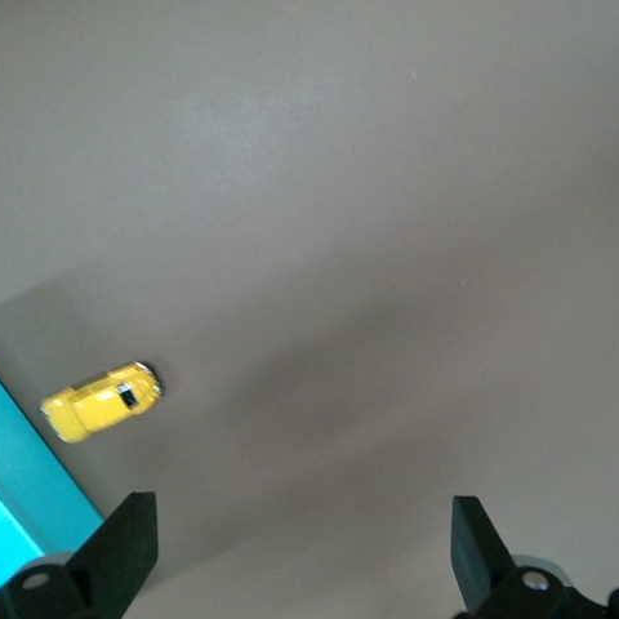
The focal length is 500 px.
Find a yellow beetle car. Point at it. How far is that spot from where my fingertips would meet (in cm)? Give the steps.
Where the fingertips would meet: pixel (306, 504), depth ~ 16.4 cm
Yellow beetle car: pixel (83, 409), depth ~ 46.2 cm
Forward = object depth - fingertip depth = 46.2 - 16.4 = 29.8 cm
Right of the fingertips ~ -22.6 cm
Down from the fingertips ~ 2.5 cm
Straight-line distance = sqrt(forward**2 + right**2 + down**2) = sqrt(29.8**2 + (-22.6)**2 + 2.5**2) = 37.5 cm
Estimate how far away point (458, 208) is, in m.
0.484
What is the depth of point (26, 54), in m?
0.415
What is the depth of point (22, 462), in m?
0.445
